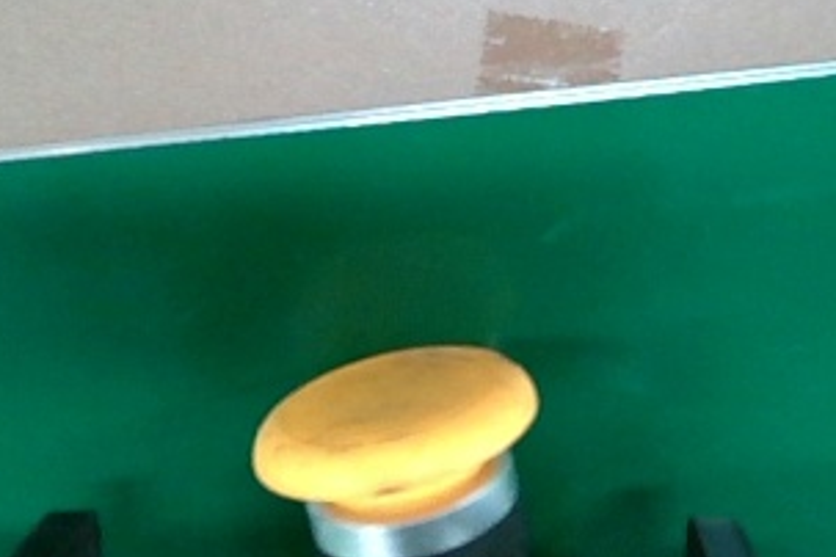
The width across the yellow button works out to 4cm.
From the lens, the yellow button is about 14cm away.
